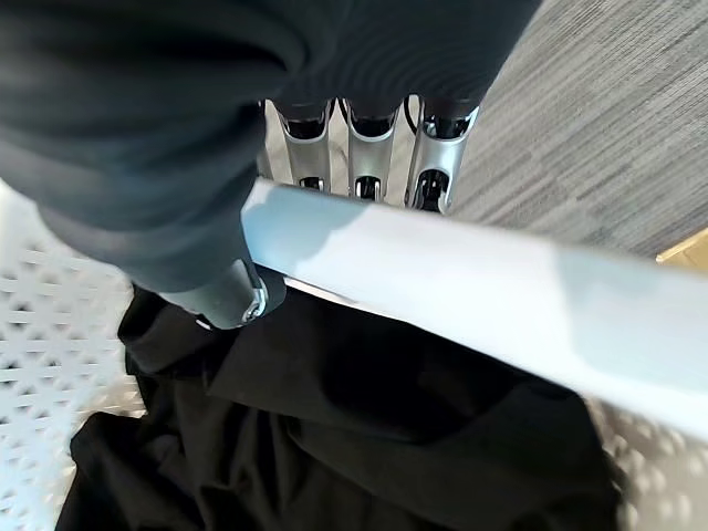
viewer distance to the surface at [374, 236]	8.4 centimetres
depth difference (the surface at [350, 444] farther than the surface at [612, 315])	8.7 centimetres
shallower of the surface at [401, 302] and the surface at [118, 214]	the surface at [118, 214]
depth to the surface at [592, 308]	6.8 centimetres
direct distance the surface at [186, 258]–the surface at [401, 302]	5.0 centimetres
